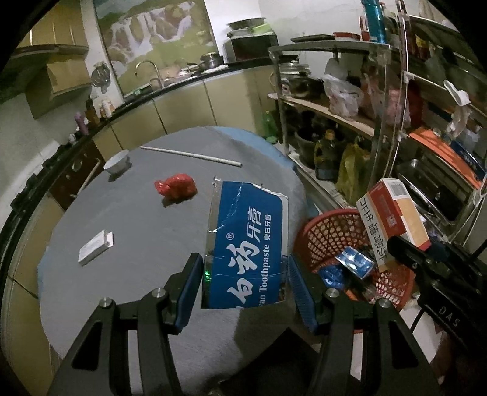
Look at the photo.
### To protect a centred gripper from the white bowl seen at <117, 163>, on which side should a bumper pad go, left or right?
left

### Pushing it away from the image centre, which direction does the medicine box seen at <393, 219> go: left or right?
right

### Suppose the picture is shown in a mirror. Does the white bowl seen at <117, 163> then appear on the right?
yes

